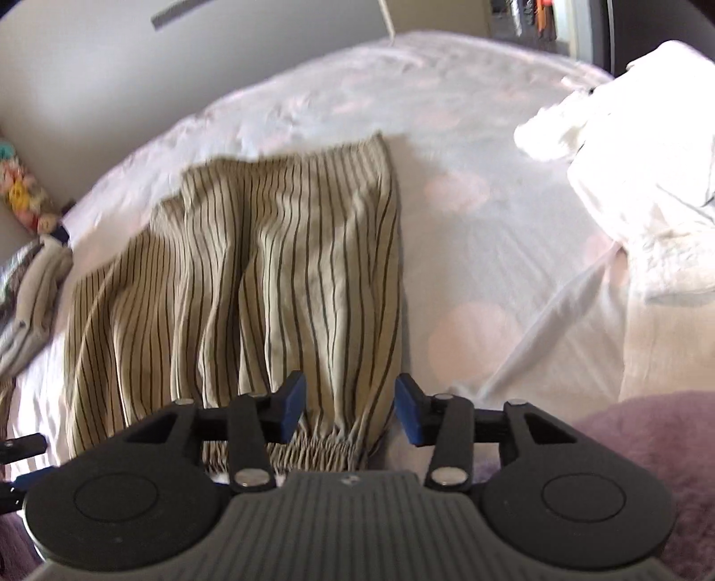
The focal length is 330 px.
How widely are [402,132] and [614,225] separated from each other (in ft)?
0.986

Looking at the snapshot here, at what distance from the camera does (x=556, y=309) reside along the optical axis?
203mm

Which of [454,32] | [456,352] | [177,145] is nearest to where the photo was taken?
[456,352]

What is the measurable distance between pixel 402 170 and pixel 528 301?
0.215 metres

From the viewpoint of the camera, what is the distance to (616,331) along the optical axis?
0.580ft

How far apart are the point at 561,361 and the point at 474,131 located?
31.7 centimetres

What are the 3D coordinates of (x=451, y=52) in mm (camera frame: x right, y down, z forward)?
(239, -597, 613)

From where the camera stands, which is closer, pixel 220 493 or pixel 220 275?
pixel 220 493

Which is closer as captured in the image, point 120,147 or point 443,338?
point 443,338

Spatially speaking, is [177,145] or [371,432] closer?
[371,432]

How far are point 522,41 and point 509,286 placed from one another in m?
3.362

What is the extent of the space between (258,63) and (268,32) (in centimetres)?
19.0

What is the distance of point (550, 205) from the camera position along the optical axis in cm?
26.2

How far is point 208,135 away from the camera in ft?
2.370

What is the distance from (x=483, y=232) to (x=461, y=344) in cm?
11.0

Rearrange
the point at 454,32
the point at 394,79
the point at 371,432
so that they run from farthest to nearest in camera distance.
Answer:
the point at 454,32 → the point at 394,79 → the point at 371,432

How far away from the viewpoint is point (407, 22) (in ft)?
4.330

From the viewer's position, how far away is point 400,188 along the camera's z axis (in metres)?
0.337

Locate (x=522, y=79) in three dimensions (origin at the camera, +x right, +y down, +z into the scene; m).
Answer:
(0.302, -0.391, 0.438)

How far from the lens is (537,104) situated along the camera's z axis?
14.77 inches

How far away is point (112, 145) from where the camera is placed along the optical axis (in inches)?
56.36

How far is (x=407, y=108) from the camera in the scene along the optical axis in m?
0.455

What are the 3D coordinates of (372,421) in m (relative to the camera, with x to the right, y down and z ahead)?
(0.011, 0.062, 0.165)
